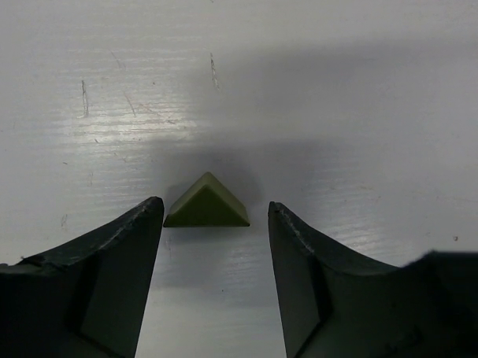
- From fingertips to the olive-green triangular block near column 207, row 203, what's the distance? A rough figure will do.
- 2 cm
